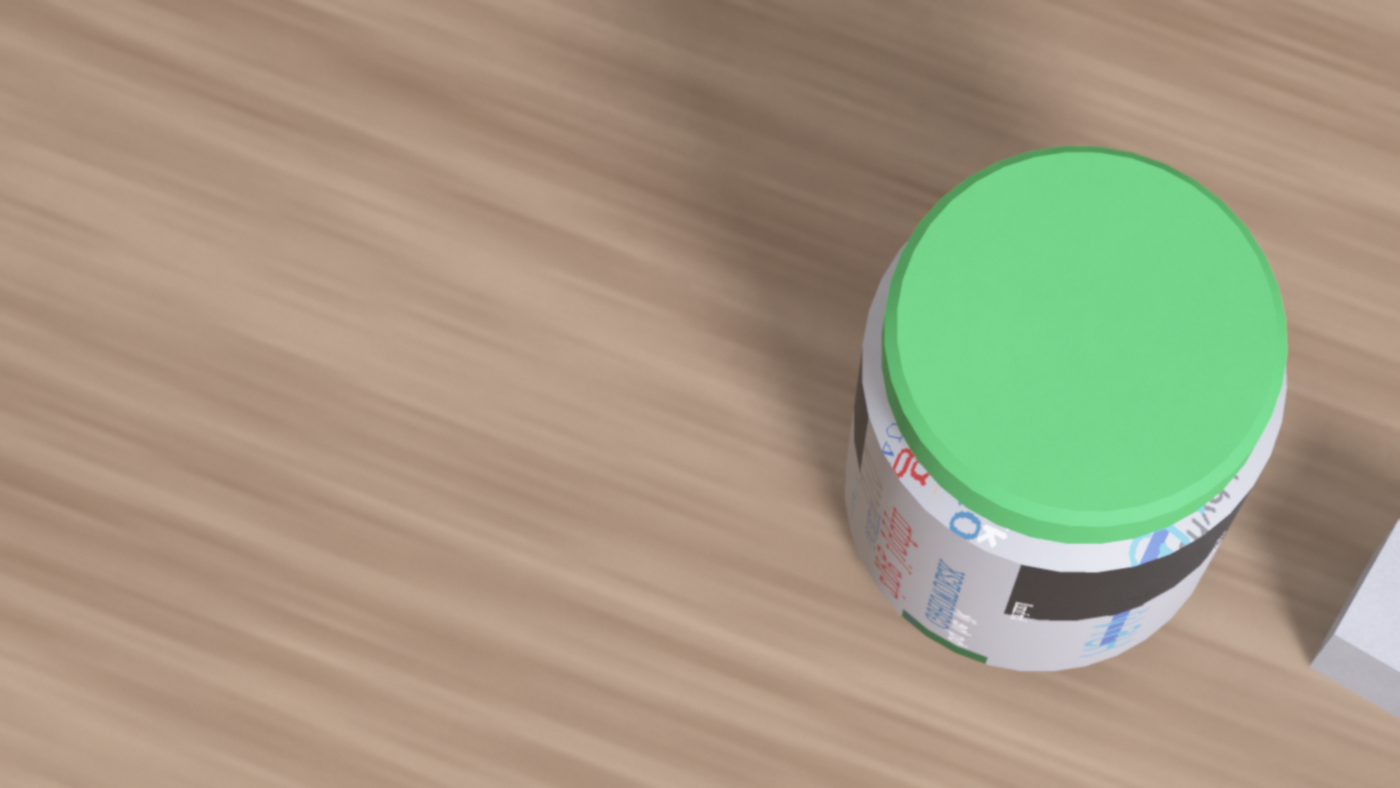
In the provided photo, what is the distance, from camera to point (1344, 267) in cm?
64.8

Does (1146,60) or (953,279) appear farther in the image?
(1146,60)

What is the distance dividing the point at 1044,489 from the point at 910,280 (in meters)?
0.042

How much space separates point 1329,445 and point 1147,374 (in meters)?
0.113

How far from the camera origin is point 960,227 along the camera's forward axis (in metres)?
0.544

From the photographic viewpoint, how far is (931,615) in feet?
1.979

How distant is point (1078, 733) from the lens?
2.031ft

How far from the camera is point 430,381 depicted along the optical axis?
0.641 metres

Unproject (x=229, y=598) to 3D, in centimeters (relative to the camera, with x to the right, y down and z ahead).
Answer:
(-9.1, 4.0, 62.8)

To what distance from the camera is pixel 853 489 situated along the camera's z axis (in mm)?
605

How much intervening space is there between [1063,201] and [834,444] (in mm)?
107

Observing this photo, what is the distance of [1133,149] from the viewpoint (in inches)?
25.81

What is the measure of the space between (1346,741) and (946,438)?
133 millimetres

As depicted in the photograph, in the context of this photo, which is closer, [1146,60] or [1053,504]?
[1053,504]

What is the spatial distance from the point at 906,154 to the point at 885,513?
0.344 ft

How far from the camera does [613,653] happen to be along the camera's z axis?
62.4 cm

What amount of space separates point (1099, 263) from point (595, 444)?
0.436 feet

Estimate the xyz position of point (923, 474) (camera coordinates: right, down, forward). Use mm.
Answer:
(38, 14, 548)

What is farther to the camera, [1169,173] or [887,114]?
[887,114]

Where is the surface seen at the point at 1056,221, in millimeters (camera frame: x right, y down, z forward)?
(60, -29, 544)

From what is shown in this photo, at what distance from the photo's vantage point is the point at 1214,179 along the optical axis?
25.73 inches
